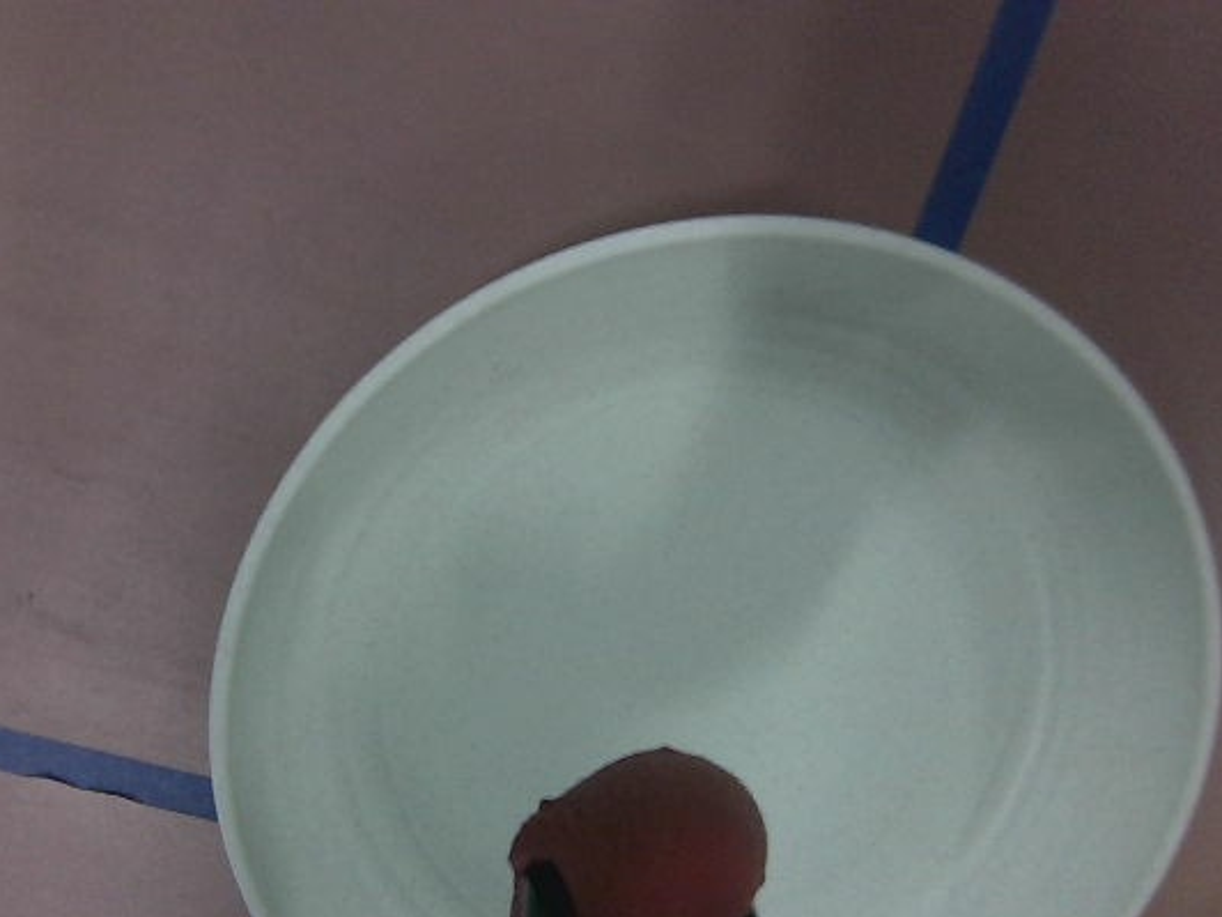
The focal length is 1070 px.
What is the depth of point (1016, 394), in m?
0.20
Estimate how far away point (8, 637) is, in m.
0.22
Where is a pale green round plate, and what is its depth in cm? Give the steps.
Pixel: (782, 499)
Endpoints: (221, 635), (1218, 635)
Span in pixels = 1218 − 221 = 997 px
Real span ≈ 18.9 cm
Depth = focal length × real span ÷ span in pixels = 1070 × 18.9 ÷ 997 = 20.3 cm
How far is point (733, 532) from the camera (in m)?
0.22
